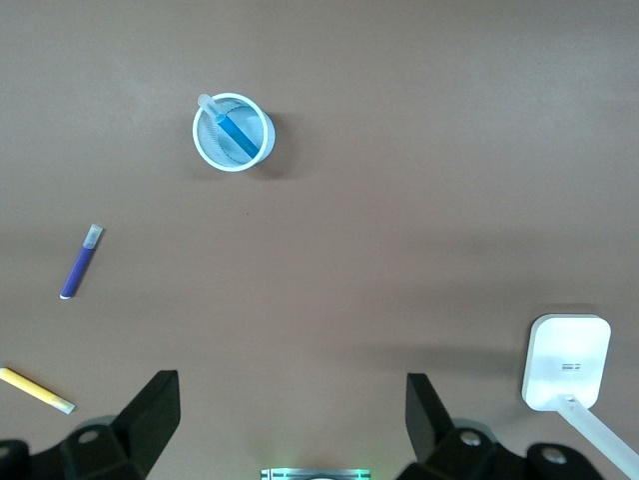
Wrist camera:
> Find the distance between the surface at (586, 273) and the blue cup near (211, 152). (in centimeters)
Roughly 58.8cm.
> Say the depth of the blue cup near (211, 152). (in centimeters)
49.4cm.
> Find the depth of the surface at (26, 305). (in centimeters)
About 61.3cm from the camera.
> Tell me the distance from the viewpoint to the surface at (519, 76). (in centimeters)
Approximately 53.2cm.
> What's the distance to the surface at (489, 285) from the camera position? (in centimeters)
Around 60.2cm.
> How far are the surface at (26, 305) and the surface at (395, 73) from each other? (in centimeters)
67.0cm or so.
